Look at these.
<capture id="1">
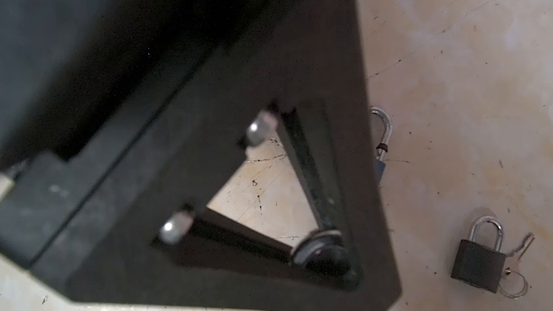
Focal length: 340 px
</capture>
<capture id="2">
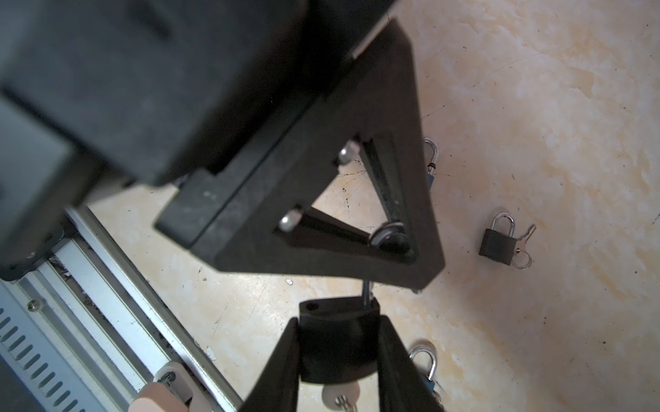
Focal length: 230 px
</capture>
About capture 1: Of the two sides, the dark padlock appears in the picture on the right.
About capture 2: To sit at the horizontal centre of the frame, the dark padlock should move left.
